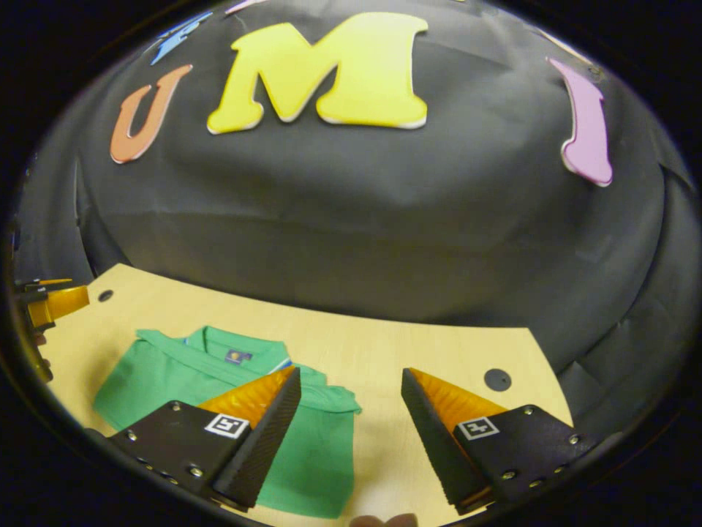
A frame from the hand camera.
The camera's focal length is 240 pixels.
Operator: What's the z-distance of the bare table near (412, 351) from the camera? No need to be exact.
Robot: 34 centimetres.
Operator: Range to the surface at (499, 189)? No need to be exact.
Robot: 27 centimetres.
Operator: Along the viewing direction, how far away is the shirt near (178, 373)? No need to be exact.
Robot: 23 centimetres.
Operator: What's the range from the camera to the surface at (314, 443)? No need to be exact.
Robot: 19 centimetres.
Operator: How far is the surface at (355, 157) from where the picture was taken? No need to be exact.
Robot: 29 centimetres.
Operator: How far does the surface at (186, 145) lie from the point of view of this shot? No need to be exact.
Robot: 30 centimetres.
